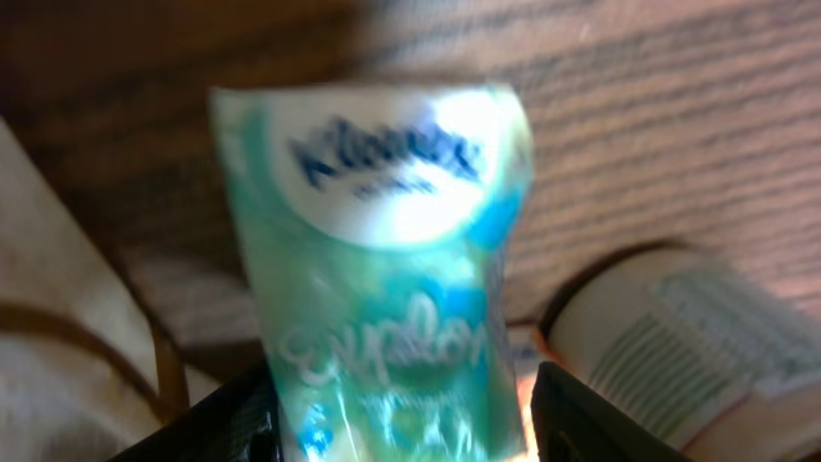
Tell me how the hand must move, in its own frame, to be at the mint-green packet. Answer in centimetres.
left 0.4 centimetres, up 5.3 centimetres, back 1.3 centimetres

